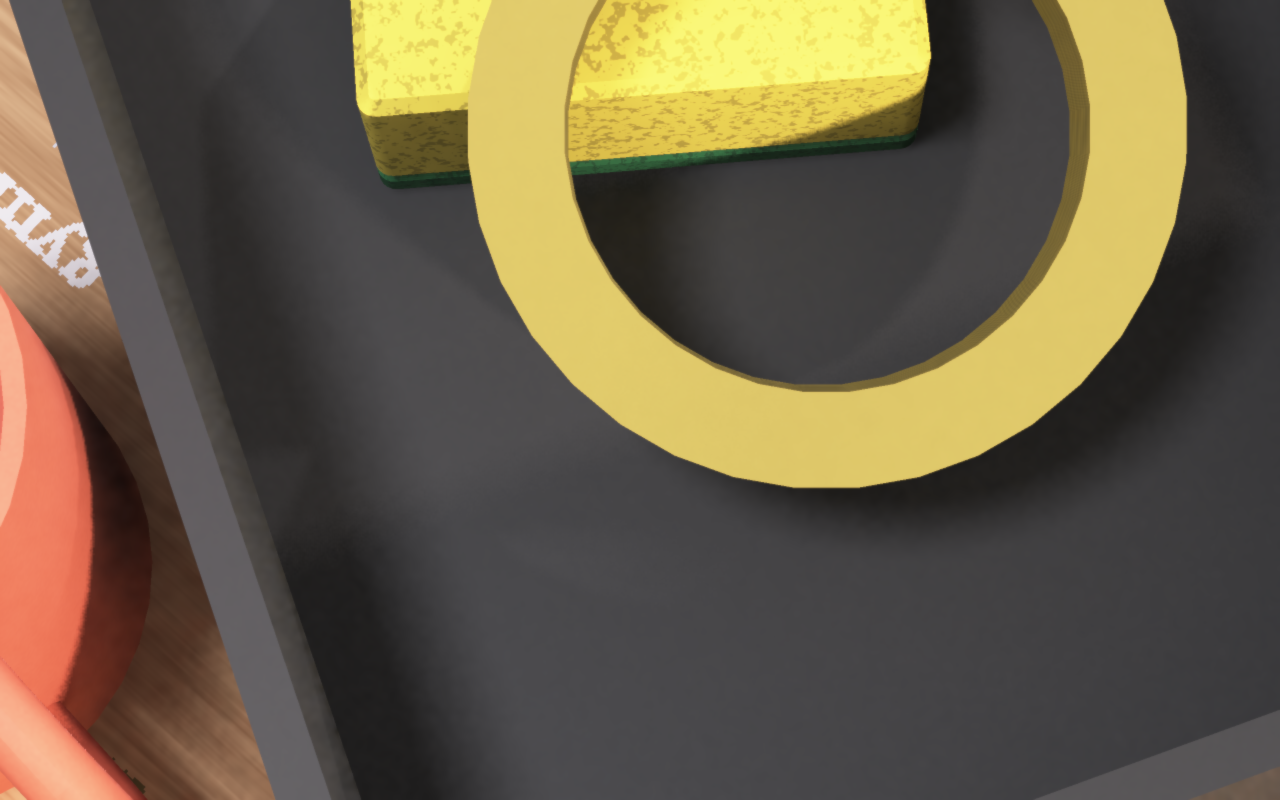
Which is the more distant of the spot at pixel (268,65) and the spot at pixel (136,261)?
Answer:
The spot at pixel (268,65).
What's the camera's distance to the spot at pixel (912,638)?
Answer:
529 millimetres.
How far is the spot at pixel (1215,507) from the spot at pixel (1170,450)?
Answer:
11 millimetres.
Could you estimate how far the spot at pixel (24,107) is from the camera?
Answer:
556 millimetres.
camera to the spot at pixel (1215,507) distance pls
Answer:
533 millimetres.
Distance, the spot at pixel (136,261) to the spot at pixel (268,65)?
Answer:
91 millimetres.
depth of the spot at pixel (554,770)
Answer:
525 millimetres.
Depth estimate for the spot at pixel (1170,450), please.
Answer:
535 millimetres.
